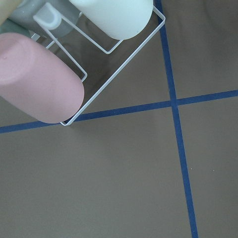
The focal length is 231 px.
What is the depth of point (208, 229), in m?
0.36
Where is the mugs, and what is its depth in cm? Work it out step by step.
Pixel: (34, 79)
Edges: (14, 105), (50, 51)
Apparent span = √((50 - 14)² + (105 - 51)²) = 65 px
Actual span ≈ 6.6 cm
Distance = focal length · actual span / apparent span = 231 · 6.6 / 65 = 23.5 cm
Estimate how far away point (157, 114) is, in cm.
36.1
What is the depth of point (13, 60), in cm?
20.5
